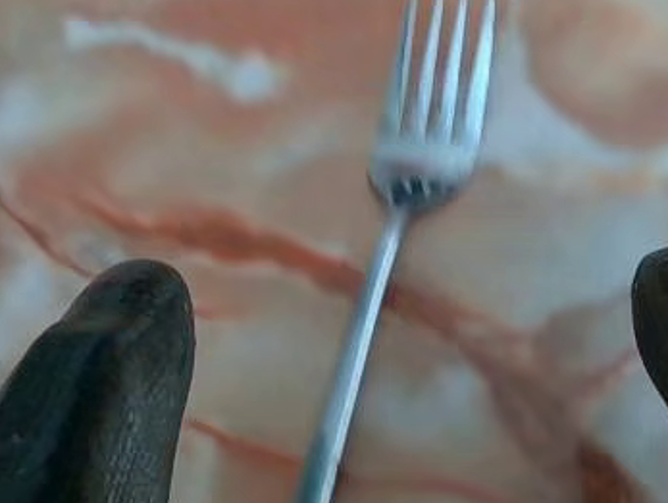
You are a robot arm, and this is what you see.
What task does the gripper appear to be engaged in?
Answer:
The gripper appears to be positioned to pick up a fork or to have just released it.
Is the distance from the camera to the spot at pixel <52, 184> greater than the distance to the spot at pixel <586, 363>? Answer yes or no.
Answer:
Yes
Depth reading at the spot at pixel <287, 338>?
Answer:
~139 mm
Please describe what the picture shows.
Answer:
The picture shows a metal fork lying on a marble-patterned surface with reddish-brown veins, between two dark gripper fingers at the edges of the view.
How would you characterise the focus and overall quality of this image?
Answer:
Soft, slightly blurred and low in resolution.
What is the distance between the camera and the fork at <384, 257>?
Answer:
~144 mm
